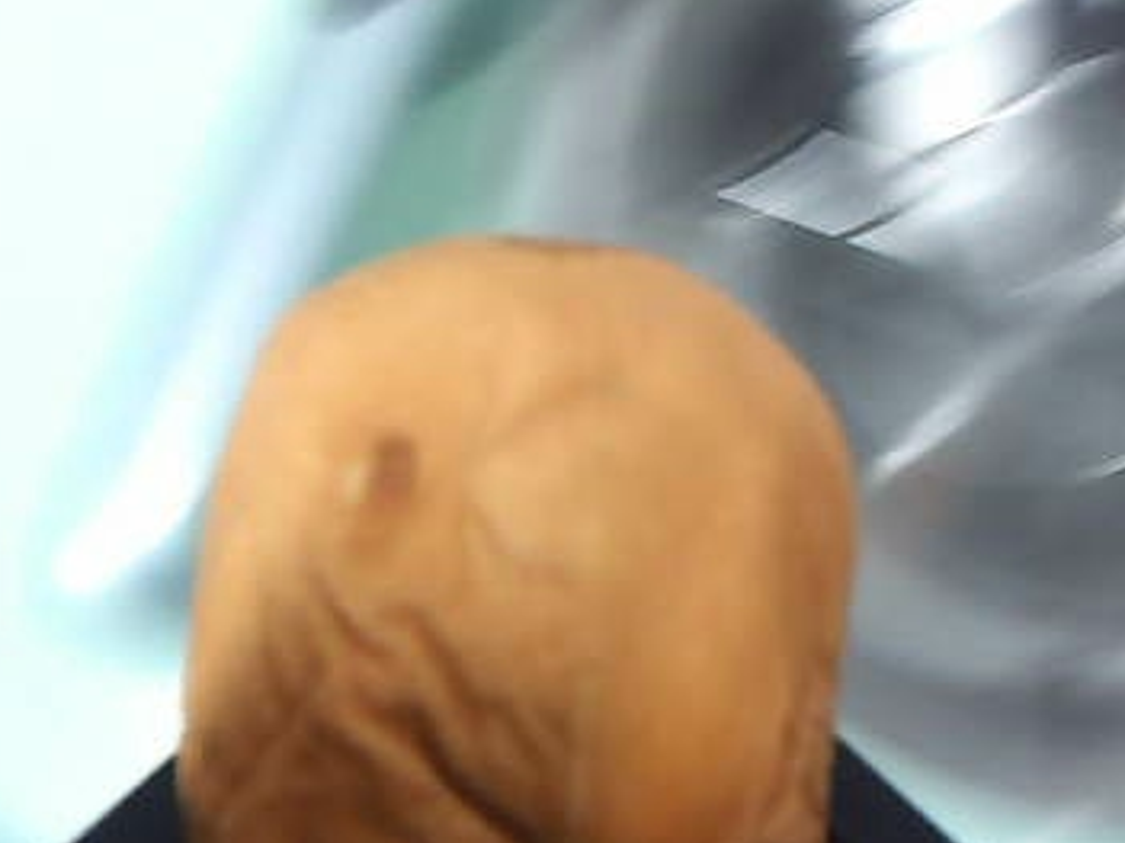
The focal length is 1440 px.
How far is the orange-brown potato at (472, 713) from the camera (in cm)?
8.9
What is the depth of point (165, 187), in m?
0.263
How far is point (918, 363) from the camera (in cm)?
21.7
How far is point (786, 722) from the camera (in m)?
0.086
